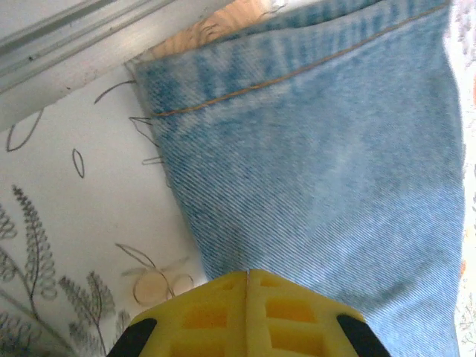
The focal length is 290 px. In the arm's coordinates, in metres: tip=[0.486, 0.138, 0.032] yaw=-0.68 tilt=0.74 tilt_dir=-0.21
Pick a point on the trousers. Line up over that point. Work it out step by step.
Trousers: at (327, 171)
Spot straight below the gripper: (228, 274)
Offset right in the image ≈ 0.050 m
Offset up in the image ≈ 0.032 m
Image right, in the arm's axes = (cos(yaw), sin(yaw)) = (cos(-0.68), sin(-0.68)) = (0.778, -0.629)
Image up, in the arm's axes = (-sin(yaw), cos(yaw)) = (0.629, 0.778)
Move = offset right × image right + offset up × image up = 0.050 × (0.778, -0.629) + 0.032 × (0.629, 0.778) = (0.059, -0.007) m
Target = tip + move = (0.486, 0.138) + (0.059, -0.007) = (0.545, 0.131) m
Distance to move = √(0.059² + (-0.007)²) = 0.059 m
Lined up already (within 0.02 m)? 0.059 ≥ 0.02, so no
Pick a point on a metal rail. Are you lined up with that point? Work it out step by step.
Metal rail: at (74, 52)
Spot straight below the gripper: (228, 274)
Offset right in the image ≈ -0.040 m
Offset up in the image ≈ 0.069 m
Image right, in the arm's axes = (cos(yaw), sin(yaw)) = (cos(-0.68), sin(-0.68)) = (0.778, -0.629)
Image up, in the arm's axes = (-sin(yaw), cos(yaw)) = (0.629, 0.778)
Move = offset right × image right + offset up × image up = -0.040 × (0.778, -0.629) + 0.069 × (0.629, 0.778) = (0.012, 0.079) m
Target = tip + move = (0.486, 0.138) + (0.012, 0.079) = (0.498, 0.217) m
Distance to move = √(0.012² + 0.079²) = 0.080 m
Lined up (within 0.02 m)? 0.080 ≥ 0.02, so no
